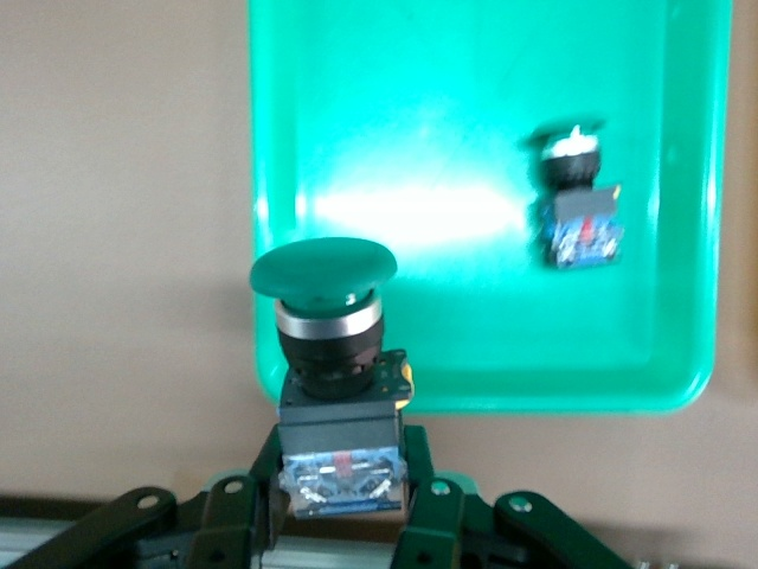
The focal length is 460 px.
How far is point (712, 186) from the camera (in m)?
0.244
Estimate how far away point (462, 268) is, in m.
0.273
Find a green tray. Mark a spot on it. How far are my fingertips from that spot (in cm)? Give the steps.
Where the fingertips would meet: at (351, 453), depth ≈ 16.4 cm
Green tray: at (398, 109), depth ≈ 26.8 cm
Ahead = object depth - fingertip depth = 26.8 - 16.4 = 10.4 cm
Right of the fingertips ≈ 2.0 cm
Down from the fingertips ≈ -16.3 cm
Total distance = √(ahead² + right² + down²) = √(10.4² + 2.0² + (-16.3)²) = 19.4 cm
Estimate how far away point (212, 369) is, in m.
0.280
